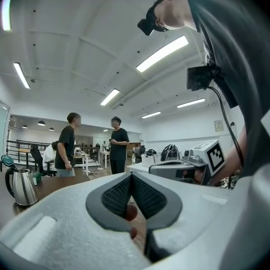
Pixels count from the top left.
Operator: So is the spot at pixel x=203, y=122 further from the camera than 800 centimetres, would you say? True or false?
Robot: False
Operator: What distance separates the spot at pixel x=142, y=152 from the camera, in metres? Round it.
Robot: ~5.23 metres
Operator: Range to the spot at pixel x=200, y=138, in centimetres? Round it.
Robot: ~368 centimetres
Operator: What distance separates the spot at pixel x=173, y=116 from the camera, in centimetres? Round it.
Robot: ~471 centimetres
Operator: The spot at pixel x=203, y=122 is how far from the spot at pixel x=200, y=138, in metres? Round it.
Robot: ~0.93 metres
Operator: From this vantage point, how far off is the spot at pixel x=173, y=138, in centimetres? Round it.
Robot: ~466 centimetres
